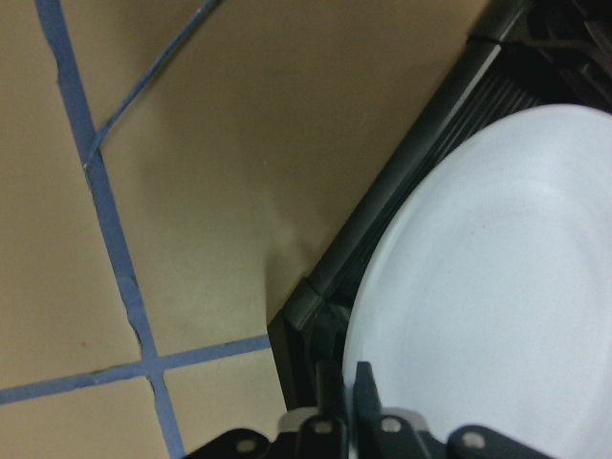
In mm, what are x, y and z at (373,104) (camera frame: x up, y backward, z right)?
(66, -240, 32)

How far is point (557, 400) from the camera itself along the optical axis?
0.205 meters

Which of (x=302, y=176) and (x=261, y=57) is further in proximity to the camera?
(x=302, y=176)

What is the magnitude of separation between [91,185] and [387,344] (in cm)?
16.2

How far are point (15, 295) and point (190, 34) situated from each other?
0.161 m

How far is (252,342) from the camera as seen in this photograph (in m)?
0.274

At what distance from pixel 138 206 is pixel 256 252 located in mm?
68

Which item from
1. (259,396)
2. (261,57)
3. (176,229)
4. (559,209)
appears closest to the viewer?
(559,209)

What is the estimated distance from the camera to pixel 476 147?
0.163 meters

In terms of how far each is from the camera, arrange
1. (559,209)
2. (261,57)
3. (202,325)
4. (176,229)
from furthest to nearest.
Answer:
(202,325) → (176,229) → (261,57) → (559,209)

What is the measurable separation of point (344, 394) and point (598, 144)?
14.4 cm

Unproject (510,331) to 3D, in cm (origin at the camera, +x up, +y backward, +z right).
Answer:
(-4.4, -18.9, 8.3)

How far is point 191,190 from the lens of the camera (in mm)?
234

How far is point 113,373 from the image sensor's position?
0.257 meters

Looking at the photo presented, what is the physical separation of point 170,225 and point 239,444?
0.156 m

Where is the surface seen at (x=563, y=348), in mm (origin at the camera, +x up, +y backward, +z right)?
(-55, -203, 114)

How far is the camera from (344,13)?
0.721 feet

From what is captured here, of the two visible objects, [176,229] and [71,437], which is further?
[71,437]

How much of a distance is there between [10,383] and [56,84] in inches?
6.58

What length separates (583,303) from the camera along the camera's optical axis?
20.4 centimetres

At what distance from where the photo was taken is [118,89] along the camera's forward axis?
0.210 m

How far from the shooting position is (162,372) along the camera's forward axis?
0.266 meters

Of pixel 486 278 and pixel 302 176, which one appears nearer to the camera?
pixel 486 278
